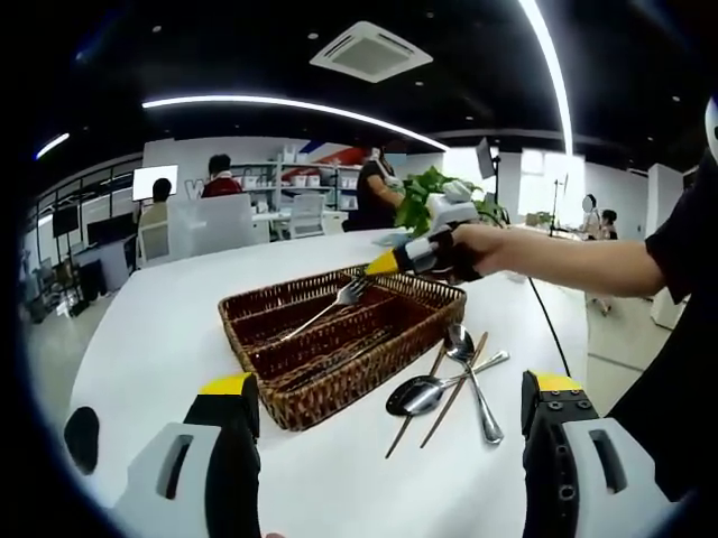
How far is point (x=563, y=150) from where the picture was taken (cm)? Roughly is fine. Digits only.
304
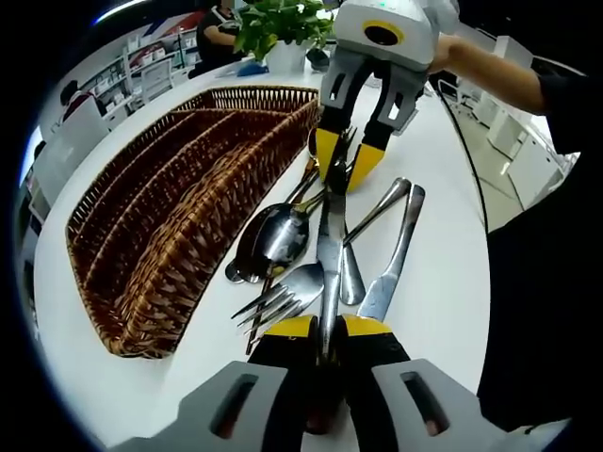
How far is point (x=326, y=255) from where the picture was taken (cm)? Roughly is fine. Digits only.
15
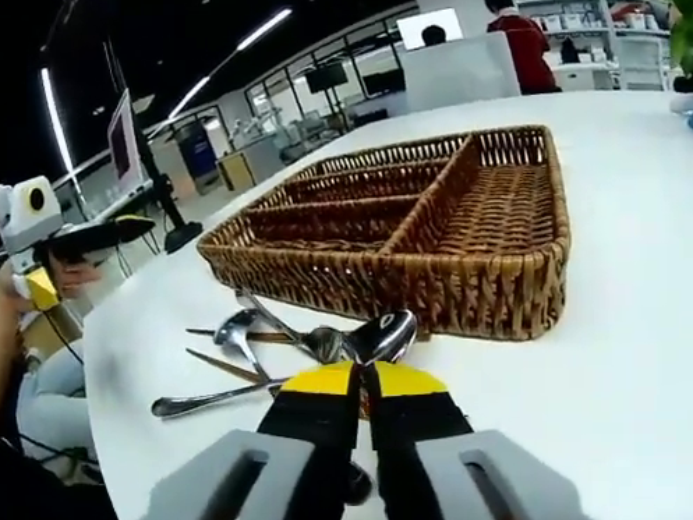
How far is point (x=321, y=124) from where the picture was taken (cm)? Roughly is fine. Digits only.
492
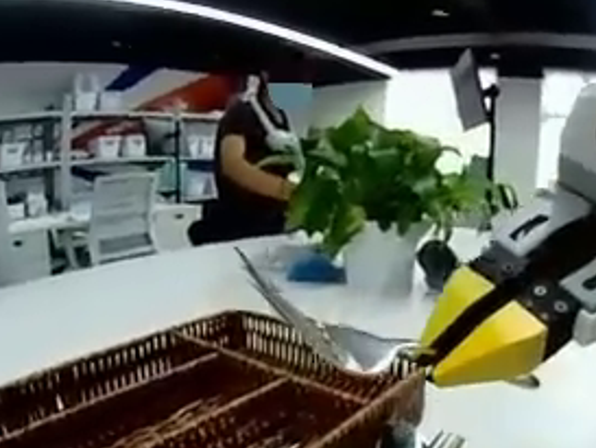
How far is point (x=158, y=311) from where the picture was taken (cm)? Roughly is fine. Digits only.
69
